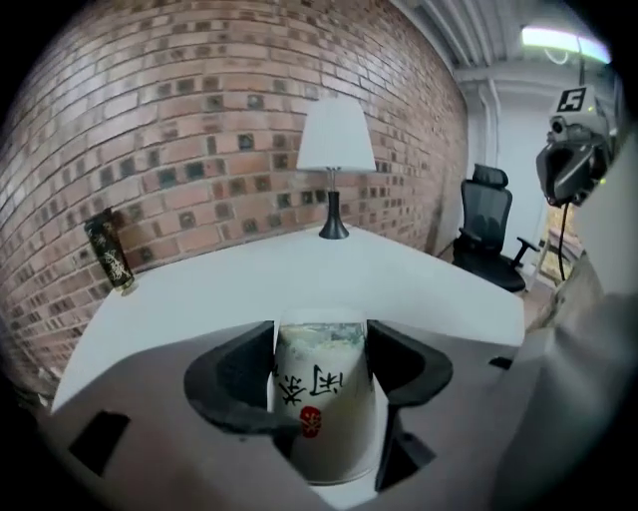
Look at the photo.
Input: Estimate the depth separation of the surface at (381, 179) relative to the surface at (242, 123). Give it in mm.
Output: around 352mm
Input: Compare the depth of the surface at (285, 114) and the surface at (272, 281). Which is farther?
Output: the surface at (285, 114)
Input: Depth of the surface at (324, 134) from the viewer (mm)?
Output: around 289mm
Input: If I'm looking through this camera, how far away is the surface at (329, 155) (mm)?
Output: around 297mm
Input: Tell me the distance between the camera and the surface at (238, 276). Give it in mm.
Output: around 276mm
